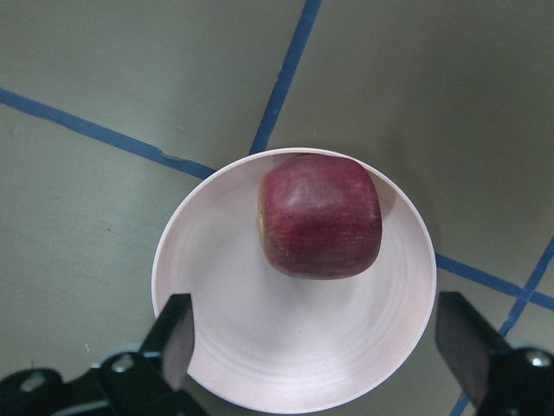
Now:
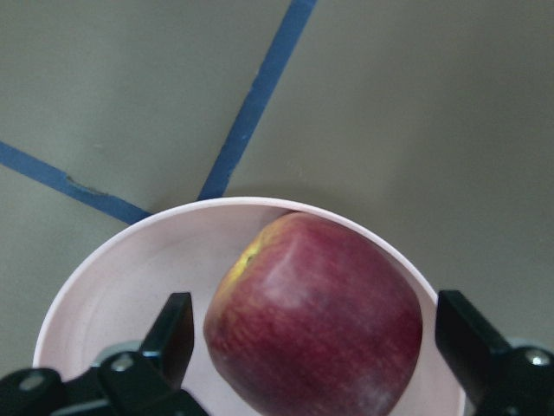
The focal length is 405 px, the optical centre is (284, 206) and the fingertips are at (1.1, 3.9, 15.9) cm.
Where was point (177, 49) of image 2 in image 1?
[225, 58]
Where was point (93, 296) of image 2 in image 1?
[185, 228]
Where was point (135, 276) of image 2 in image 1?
[209, 213]
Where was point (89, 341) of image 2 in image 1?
[182, 261]
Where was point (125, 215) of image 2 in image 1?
[199, 173]
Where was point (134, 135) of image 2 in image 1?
[202, 118]
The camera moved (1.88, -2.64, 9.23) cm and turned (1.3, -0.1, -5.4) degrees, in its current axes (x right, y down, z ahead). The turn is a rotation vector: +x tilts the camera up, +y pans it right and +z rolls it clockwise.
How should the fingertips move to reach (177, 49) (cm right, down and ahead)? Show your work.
Match in image 1: (225, 58)
Lens distortion: small
Without the rotation = (225, 58) rotated by (-1.3, 0.1, 5.4) degrees = (240, 64)
Disparity in x = 240 - 177 = 63 px
Pixels from centre = 240 - 284 = -44 px
Depth = (focal length * move right - pixels from centre * move ahead) / disparity = (405 * 1.88 - (-44) * 9.23) / 63 = (761.4 - (-406.12)) / 63 = 1167.52 / 63 = 18.5 cm
Right of the camera = (x - centre x) * depth / focal length = (177 - 284) * 18.5 / 405 = -4.9 cm
Down from the camera = (y - centre y) * depth / focal length = (49 - 206) * 18.5 / 405 = -7.2 cm
From the fingertips = (right, down, depth) - fingertips = (-4.9, -7.2, 18.5) - (1.1, 3.9, 15.9) = (-6.0, -11.1, 2.6) cm
Is that point where the fingertips would close? no
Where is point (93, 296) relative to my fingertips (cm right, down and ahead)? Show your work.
Match in image 1: (185, 228)
Lens distortion: small
Without the rotation = (185, 228) rotated by (-1.3, 0.1, 5.4) degrees = (184, 228)
Disparity in x = 184 - 93 = 91 px
Pixels from centre = 184 - 284 = -100 px
Depth = (focal length * move right - pixels from centre * move ahead) / disparity = (405 * 1.88 - (-100) * 9.23) / 91 = (761.4 - (-923)) / 91 = 1684.4 / 91 = 18.5 cm
Right of the camera = (x - centre x) * depth / focal length = (93 - 284) * 18.5 / 405 = -8.7 cm
Down from the camera = (y - centre y) * depth / focal length = (296 - 206) * 18.5 / 405 = 4.1 cm
From the fingertips = (right, down, depth) - fingertips = (-8.7, 4.1, 18.5) - (1.1, 3.9, 15.9) = (-9.8, 0.2, 2.6) cm
Is that point where the fingertips would close? no
